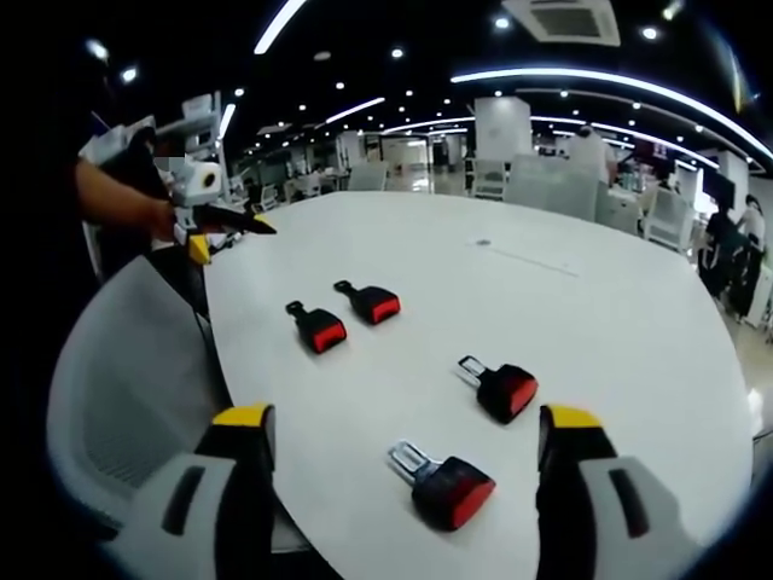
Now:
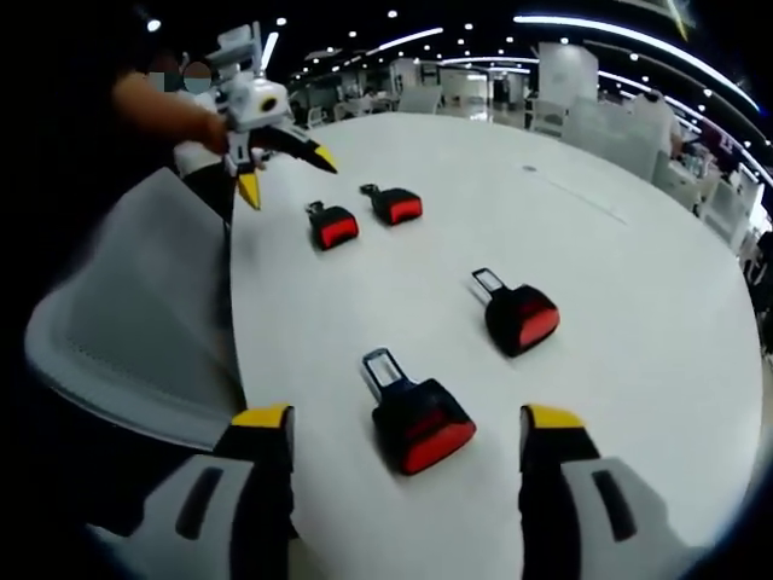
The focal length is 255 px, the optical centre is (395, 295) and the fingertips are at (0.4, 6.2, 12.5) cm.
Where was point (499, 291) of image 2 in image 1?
[484, 374]
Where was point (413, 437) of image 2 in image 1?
[453, 500]
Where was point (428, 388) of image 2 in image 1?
[450, 464]
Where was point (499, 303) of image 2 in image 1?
[487, 385]
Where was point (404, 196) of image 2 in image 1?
[382, 295]
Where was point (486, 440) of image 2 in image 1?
[504, 493]
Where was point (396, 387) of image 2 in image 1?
[423, 470]
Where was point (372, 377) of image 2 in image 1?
[401, 466]
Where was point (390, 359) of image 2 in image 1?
[411, 449]
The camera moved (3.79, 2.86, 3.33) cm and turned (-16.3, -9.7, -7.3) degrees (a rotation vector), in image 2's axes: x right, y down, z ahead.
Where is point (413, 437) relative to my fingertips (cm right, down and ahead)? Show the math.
Same point in image 1: (453, 500)
Lens distortion: too large to triangulate
Depth ≈ 11.8 cm
Right of the camera ≈ 0.9 cm
Down from the camera ≈ 7.4 cm
From the fingertips = (right, down, depth) - fingertips = (0.9, 7.4, 11.8) - (0.4, 6.2, 12.5) = (0.5, 1.2, -0.7) cm
Between the fingers? maybe
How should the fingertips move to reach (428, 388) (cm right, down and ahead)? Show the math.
Same point in image 1: (450, 464)
Lens distortion: too large to triangulate
Depth ≈ 13.9 cm
Right of the camera ≈ 1.9 cm
Down from the camera ≈ 5.4 cm
From the fingertips = (right, down, depth) - fingertips = (1.9, 5.4, 13.9) - (0.4, 6.2, 12.5) = (1.5, -0.8, 1.4) cm
Between the fingers? maybe
